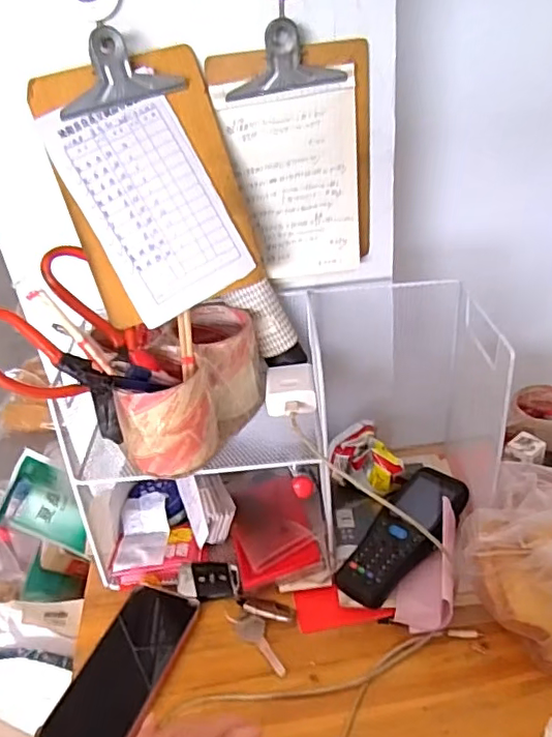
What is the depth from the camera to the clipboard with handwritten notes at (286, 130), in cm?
55.1
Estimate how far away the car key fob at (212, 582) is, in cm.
59.7
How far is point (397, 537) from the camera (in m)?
0.57
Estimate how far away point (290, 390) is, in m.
0.59
